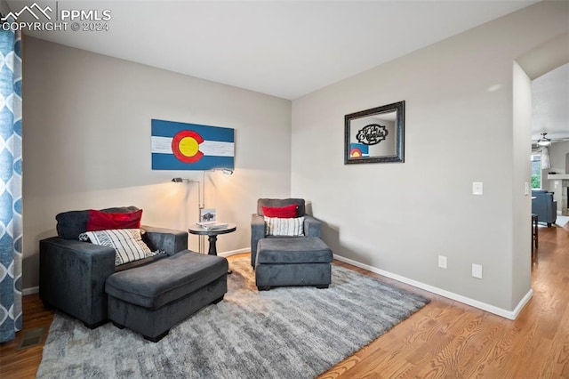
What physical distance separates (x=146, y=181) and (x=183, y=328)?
1.90 metres

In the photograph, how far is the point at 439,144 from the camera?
2668 mm

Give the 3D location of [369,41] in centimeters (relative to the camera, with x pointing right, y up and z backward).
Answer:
(84, 146, -265)

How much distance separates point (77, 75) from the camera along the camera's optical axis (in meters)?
2.83

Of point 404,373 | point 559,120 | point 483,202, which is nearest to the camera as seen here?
point 404,373

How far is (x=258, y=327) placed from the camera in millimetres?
2062

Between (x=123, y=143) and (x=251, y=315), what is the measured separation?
2.38 metres

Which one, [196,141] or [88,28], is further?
[196,141]

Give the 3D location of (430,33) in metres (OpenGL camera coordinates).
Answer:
(1.37, 1.46, -2.50)

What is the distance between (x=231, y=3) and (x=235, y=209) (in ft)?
8.46

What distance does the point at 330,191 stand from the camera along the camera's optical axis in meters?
3.88

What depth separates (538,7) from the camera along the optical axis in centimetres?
205

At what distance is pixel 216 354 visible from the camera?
1.75 m

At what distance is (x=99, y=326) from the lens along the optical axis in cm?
202

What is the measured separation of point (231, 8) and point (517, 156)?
2.70 meters

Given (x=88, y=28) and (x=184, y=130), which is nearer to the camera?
(x=88, y=28)

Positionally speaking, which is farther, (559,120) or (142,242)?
(559,120)

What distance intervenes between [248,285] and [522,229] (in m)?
2.66

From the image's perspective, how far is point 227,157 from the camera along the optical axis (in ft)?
12.6

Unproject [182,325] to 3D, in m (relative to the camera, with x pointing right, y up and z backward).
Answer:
(-0.79, -1.05, -2.08)

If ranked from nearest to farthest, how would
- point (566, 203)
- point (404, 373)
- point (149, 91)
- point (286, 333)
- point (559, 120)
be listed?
point (404, 373)
point (286, 333)
point (149, 91)
point (559, 120)
point (566, 203)

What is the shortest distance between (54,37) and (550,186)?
41.8 ft

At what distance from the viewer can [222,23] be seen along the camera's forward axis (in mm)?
2352
